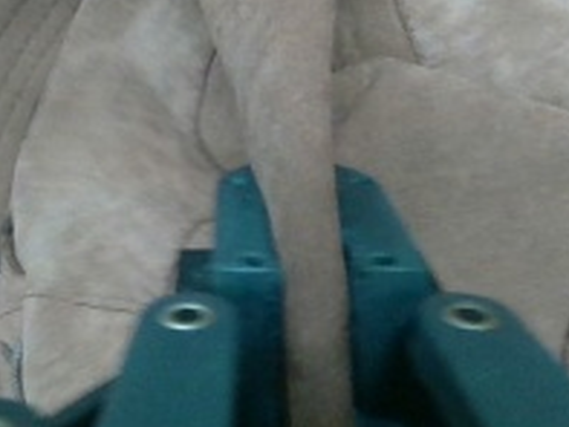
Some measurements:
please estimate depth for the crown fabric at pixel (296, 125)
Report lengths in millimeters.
91 millimeters
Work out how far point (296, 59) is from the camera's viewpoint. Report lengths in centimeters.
9.2 centimeters
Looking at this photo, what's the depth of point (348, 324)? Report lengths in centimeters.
8.5 centimeters
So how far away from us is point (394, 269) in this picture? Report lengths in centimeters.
8.1 centimeters
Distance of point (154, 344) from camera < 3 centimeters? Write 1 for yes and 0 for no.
0
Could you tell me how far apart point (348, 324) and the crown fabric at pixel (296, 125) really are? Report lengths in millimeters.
29 millimeters
